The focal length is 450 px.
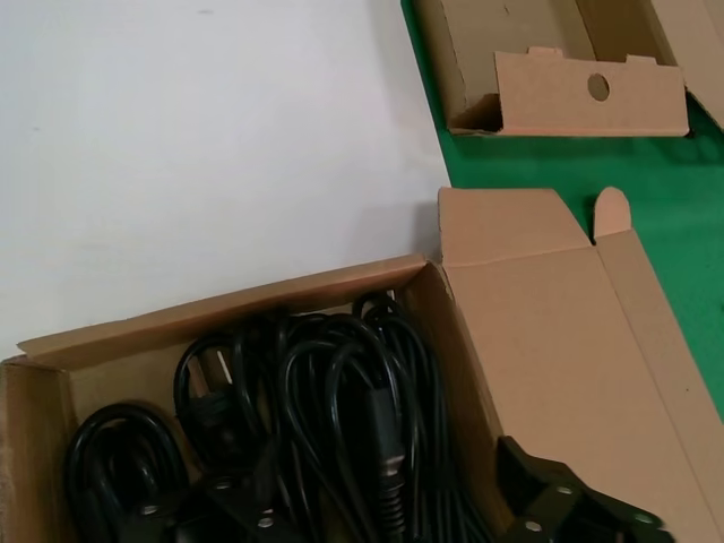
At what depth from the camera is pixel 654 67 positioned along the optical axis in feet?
1.042

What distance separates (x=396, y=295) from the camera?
24.9 centimetres

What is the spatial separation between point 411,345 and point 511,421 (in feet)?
0.202

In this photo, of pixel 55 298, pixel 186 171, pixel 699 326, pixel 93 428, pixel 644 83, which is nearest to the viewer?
pixel 93 428

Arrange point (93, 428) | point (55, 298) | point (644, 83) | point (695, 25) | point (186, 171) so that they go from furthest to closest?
1. point (695, 25)
2. point (644, 83)
3. point (186, 171)
4. point (55, 298)
5. point (93, 428)

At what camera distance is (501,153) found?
33.3 cm

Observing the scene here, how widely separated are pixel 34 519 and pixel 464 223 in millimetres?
230

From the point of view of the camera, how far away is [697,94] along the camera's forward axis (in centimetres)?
33.9

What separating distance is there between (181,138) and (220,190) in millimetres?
38

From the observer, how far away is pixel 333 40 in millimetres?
305

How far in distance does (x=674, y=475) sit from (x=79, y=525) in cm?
34.0

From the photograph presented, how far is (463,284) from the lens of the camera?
9.02 inches

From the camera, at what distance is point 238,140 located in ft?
0.866

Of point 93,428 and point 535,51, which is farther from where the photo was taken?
point 535,51

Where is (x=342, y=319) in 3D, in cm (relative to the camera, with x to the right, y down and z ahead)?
(-1.0, 2.1, 20.8)

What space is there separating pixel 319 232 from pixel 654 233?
28.1 cm

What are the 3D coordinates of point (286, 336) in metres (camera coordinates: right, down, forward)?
(-0.036, 0.029, 0.204)

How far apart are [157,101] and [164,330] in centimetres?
14.8

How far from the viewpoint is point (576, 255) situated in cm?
31.1

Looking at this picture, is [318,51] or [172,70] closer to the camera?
[172,70]

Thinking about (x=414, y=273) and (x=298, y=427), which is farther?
(x=414, y=273)

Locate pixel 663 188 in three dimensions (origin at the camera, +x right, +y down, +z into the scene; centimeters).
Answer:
(25.7, -7.4, 37.6)

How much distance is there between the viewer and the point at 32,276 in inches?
8.40
